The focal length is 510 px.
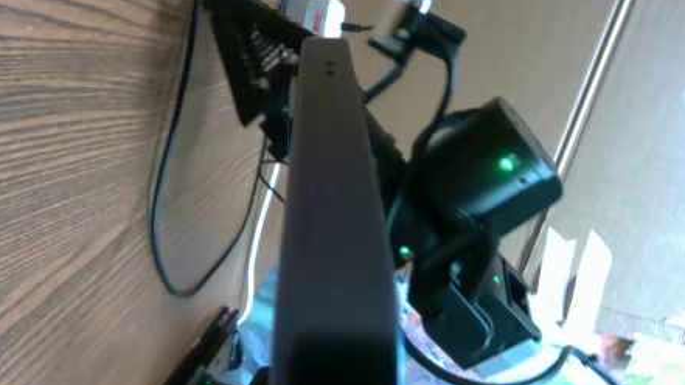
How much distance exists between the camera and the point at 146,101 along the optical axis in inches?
11.95

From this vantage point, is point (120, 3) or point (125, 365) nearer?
point (120, 3)

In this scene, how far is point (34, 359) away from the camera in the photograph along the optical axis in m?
0.248

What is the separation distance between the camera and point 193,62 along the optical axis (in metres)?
0.357

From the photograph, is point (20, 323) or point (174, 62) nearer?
point (20, 323)

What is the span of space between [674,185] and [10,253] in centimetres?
97.9

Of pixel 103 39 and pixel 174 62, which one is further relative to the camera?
pixel 174 62

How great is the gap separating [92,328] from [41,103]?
6.16 inches

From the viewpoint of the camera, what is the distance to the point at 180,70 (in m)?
0.340

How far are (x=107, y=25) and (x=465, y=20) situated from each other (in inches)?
29.03

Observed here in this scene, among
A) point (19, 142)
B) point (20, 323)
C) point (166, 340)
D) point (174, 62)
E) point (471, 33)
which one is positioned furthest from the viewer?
point (471, 33)

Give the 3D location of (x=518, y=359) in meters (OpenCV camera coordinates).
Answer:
(0.119, 0.115, 0.352)

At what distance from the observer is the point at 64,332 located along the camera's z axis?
27.0 centimetres

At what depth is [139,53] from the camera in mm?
283

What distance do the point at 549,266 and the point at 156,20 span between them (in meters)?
0.864

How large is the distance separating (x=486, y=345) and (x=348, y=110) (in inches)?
10.95

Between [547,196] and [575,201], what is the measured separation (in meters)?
0.681

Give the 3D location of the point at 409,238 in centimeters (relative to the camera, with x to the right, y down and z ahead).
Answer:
(4.1, 2.9, 32.5)

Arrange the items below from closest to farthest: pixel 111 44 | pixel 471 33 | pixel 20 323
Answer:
pixel 20 323 → pixel 111 44 → pixel 471 33

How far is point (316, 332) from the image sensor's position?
56mm

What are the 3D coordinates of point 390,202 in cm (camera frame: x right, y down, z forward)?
(2.9, 0.7, 32.3)

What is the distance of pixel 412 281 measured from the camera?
1.087 feet

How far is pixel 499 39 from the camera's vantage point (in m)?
0.878
